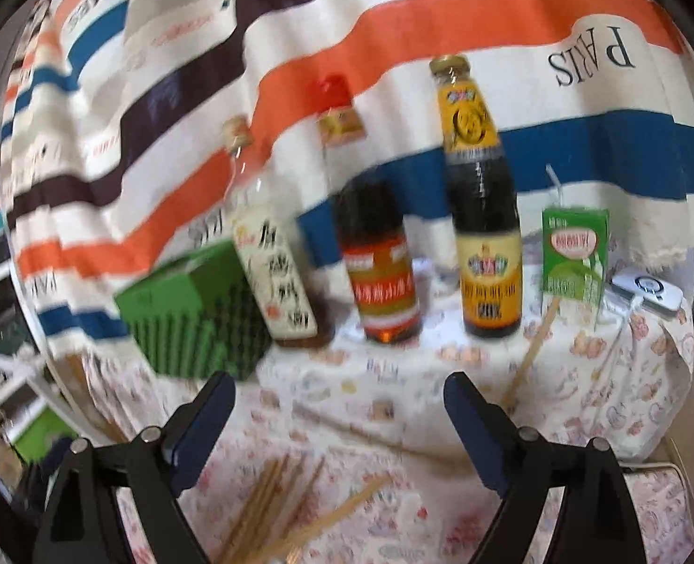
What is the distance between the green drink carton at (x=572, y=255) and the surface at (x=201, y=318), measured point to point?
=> Just about 0.343 metres.
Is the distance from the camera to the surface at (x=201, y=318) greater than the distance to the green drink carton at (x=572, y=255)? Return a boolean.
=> true
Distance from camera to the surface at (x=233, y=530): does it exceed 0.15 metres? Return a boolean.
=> true
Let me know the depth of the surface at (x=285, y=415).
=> Somewhere near 0.310 metres.
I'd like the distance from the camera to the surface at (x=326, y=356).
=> Approximately 0.281 metres.
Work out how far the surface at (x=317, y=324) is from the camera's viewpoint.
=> Depth: 0.287 metres.
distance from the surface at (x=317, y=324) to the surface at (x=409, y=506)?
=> Around 0.219 metres, point to point.
